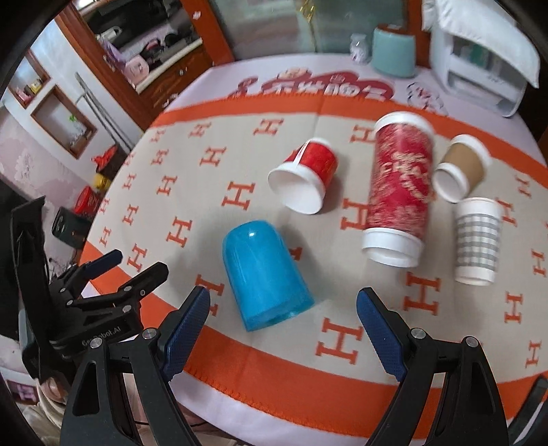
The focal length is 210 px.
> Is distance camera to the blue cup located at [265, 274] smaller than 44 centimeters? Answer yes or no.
Yes.
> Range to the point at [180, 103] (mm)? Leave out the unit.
481
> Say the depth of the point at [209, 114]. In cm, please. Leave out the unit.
39.5
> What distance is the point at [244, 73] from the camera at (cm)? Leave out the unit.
45.6
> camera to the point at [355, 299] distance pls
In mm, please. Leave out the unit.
198
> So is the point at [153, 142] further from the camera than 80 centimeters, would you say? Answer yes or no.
No.
